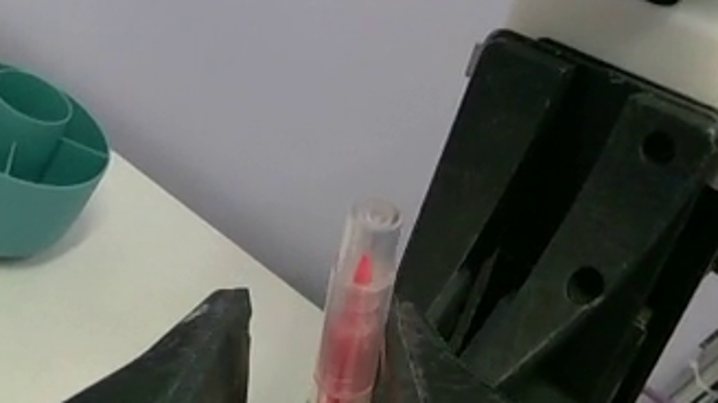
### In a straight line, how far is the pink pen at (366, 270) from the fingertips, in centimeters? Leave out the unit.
2.5

